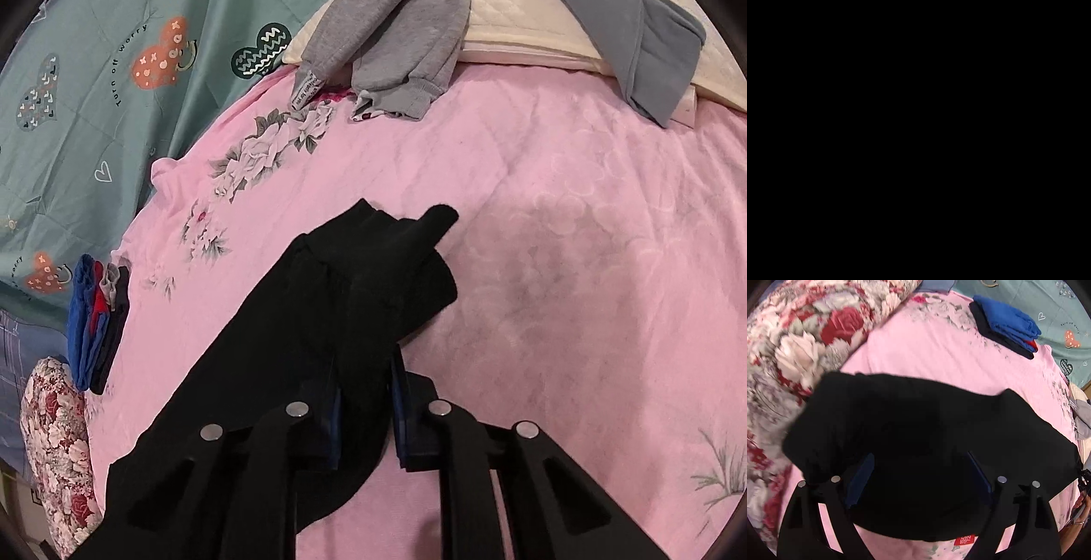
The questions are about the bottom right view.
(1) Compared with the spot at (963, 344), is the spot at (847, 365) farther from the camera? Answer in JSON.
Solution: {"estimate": false}
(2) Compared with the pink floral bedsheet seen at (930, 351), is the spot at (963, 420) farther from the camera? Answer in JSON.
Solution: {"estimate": false}
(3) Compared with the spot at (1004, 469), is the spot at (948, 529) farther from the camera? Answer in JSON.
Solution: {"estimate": false}
